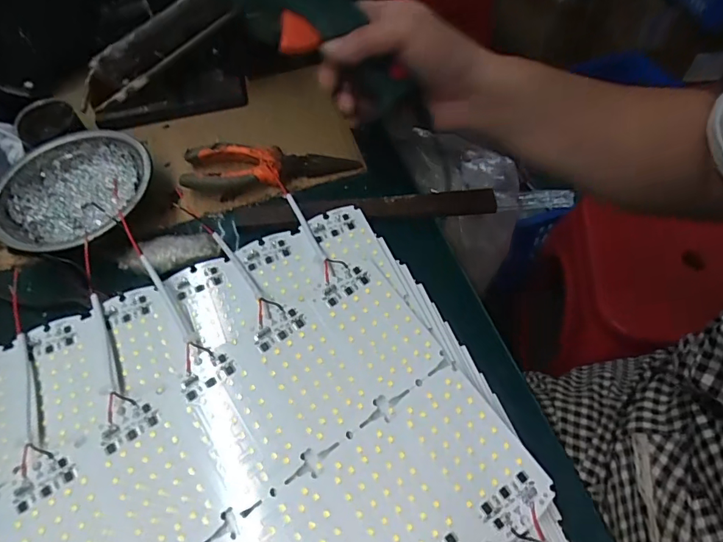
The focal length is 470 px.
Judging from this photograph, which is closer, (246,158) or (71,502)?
(71,502)

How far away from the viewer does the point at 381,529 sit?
249 mm

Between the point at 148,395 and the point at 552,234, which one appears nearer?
the point at 148,395

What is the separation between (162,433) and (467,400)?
17.5 centimetres

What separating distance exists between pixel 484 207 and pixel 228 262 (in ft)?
0.693

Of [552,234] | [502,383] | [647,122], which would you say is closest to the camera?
[502,383]

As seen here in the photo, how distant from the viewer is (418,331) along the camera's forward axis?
0.961ft

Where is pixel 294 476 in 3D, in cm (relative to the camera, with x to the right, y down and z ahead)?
(-3.7, 11.3, 26.1)

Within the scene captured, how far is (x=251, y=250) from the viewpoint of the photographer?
0.332m

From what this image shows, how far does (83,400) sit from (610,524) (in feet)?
1.204

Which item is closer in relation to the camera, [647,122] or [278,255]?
[278,255]

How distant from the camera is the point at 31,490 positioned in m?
0.258

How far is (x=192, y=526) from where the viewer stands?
25.0cm

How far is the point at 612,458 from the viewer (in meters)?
0.360

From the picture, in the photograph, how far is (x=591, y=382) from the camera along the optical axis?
0.423 m

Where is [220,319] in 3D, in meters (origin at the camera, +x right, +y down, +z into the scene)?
(-0.091, 0.031, 0.307)

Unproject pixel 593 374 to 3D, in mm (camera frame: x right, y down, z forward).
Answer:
(217, 96, 444)

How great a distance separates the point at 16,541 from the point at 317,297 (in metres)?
0.203

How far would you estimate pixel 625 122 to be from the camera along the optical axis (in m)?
0.373

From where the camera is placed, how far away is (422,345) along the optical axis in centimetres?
29.0

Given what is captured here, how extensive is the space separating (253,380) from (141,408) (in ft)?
0.214

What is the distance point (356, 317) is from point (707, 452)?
0.230 m

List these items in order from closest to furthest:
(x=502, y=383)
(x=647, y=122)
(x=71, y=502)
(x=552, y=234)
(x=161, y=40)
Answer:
1. (x=71, y=502)
2. (x=502, y=383)
3. (x=647, y=122)
4. (x=161, y=40)
5. (x=552, y=234)
